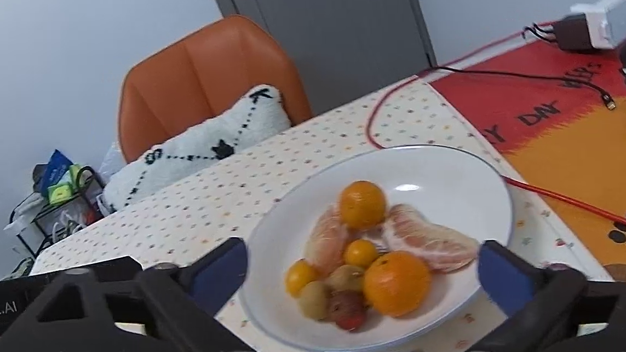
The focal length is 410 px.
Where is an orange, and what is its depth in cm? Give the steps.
Location: (399, 277)
Endpoints: (378, 310), (415, 255)
Size in the image = sqrt((415 - 378)**2 + (310 - 255)**2) = 66 px
Physical size ~ 4.2 cm
Distance from the camera = focal length * physical size / size in the image = 410 * 4.2 / 66 = 26.1 cm
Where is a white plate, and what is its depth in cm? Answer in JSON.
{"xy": [451, 186], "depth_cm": 32.3}
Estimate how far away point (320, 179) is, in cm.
37.3
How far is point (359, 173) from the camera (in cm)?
37.1
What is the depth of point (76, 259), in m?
0.49
